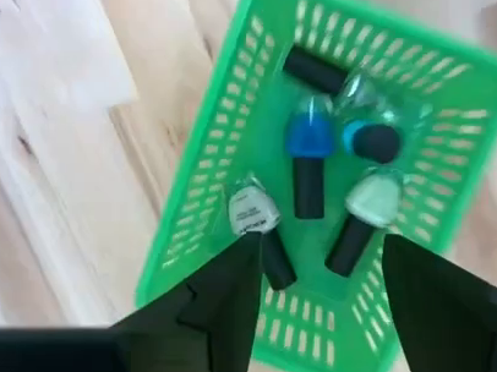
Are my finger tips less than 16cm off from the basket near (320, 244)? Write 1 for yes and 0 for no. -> 1
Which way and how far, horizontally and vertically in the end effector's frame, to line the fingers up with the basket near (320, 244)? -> 0.8cm to the right; 5.4cm down
